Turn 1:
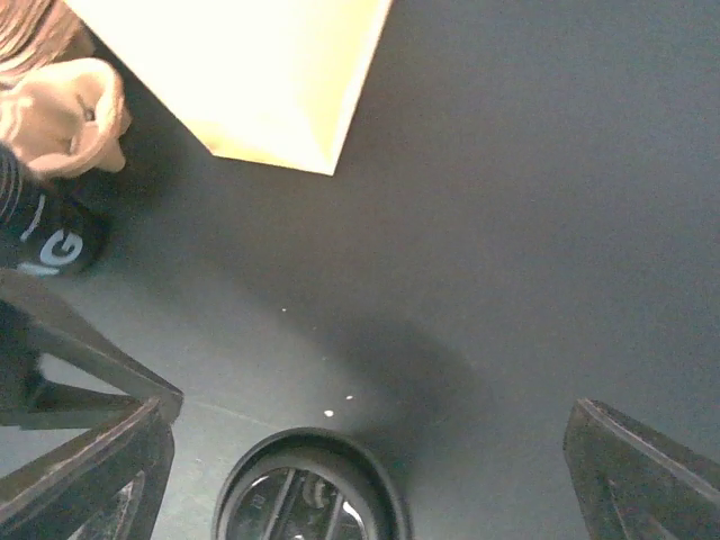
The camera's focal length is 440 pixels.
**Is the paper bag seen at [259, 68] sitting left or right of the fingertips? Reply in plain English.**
That's left.

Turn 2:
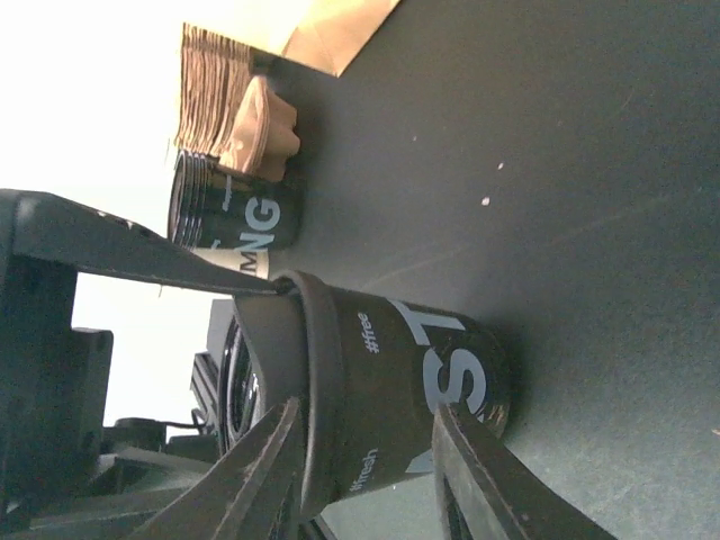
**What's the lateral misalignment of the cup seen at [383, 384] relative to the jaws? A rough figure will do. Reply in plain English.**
For the cup seen at [383, 384]: 5 millimetres to the right.

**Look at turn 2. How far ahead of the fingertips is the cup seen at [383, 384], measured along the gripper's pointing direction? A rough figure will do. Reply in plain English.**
36 millimetres more.

